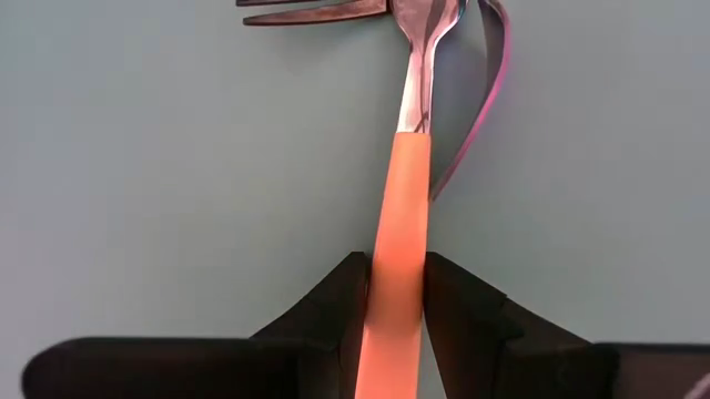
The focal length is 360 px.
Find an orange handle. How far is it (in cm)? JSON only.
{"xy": [388, 371], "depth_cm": 9.4}
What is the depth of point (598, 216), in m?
0.102
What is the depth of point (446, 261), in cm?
9.7
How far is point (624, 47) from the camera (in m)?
0.098
